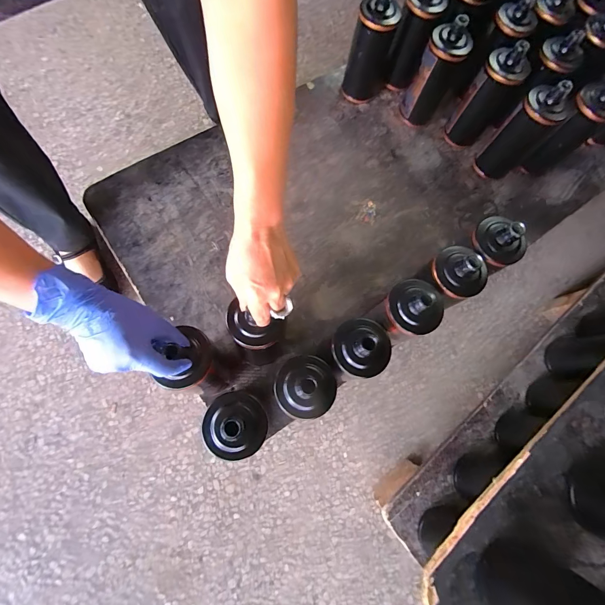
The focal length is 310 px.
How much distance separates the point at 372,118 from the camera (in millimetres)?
709

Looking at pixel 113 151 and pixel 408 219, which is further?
pixel 113 151

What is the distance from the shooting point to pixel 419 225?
26.00 inches

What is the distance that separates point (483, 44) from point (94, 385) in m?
1.085

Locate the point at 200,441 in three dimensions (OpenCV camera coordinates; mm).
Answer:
(-206, 280, 631)

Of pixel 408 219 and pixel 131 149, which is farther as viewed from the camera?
pixel 131 149

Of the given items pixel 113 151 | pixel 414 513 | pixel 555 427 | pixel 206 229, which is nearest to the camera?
pixel 555 427

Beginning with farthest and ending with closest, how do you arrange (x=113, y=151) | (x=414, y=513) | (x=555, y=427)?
1. (x=113, y=151)
2. (x=414, y=513)
3. (x=555, y=427)

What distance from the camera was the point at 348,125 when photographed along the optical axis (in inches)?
27.78

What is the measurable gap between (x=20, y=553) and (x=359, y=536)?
2.056 ft

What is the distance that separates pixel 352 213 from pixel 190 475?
2.021 ft

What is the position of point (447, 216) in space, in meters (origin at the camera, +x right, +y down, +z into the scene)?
(0.313, -0.186, 0.672)

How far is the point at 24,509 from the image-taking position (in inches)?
23.04

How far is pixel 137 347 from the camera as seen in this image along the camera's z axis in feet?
1.018

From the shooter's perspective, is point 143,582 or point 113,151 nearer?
point 143,582

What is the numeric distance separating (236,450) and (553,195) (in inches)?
33.06

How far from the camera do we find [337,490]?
2.041 feet

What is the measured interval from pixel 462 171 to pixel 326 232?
13.75 inches

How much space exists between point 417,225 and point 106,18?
1.017 metres

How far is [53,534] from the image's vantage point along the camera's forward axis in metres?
0.581

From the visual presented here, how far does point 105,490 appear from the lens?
1.963 feet

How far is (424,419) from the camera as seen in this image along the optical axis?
66.6 centimetres

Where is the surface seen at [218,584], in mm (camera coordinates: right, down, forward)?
(-155, 519, 575)
